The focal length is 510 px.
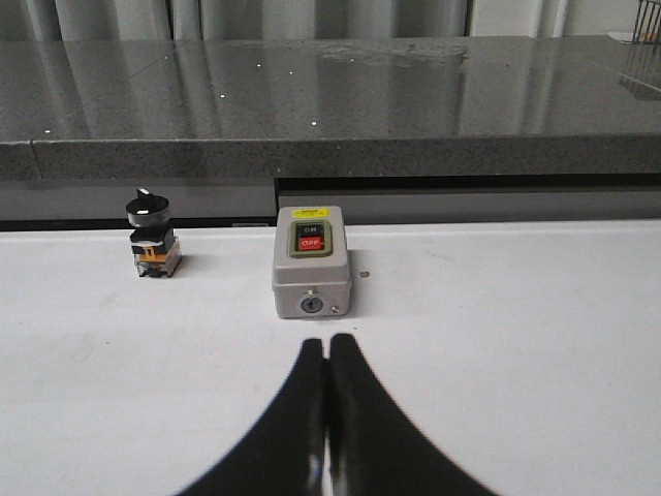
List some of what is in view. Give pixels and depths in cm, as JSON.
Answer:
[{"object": "grey box", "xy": [311, 265], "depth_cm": 37.1}]

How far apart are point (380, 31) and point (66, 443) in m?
0.946

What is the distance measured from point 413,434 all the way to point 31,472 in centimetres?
28.9

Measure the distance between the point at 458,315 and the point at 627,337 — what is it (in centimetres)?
11.8

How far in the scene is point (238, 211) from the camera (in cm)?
52.9

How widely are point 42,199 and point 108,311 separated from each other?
0.186 metres

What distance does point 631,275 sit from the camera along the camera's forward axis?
0.440m

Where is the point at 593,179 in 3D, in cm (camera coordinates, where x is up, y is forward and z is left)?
(5.7, 51.6, -26.8)

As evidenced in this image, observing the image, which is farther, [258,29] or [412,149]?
[258,29]

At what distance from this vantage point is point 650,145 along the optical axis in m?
0.471

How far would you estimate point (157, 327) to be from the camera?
15.30 inches

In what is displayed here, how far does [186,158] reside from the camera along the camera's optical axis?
48.0cm

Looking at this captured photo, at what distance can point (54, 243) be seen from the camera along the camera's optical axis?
50.0 cm

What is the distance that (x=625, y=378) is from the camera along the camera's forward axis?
335mm

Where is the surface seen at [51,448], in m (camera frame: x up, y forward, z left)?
(-0.122, 0.295, 0.159)

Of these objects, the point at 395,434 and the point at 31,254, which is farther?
the point at 31,254

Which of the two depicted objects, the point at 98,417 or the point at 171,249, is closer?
the point at 98,417

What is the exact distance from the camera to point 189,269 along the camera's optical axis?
17.97 inches
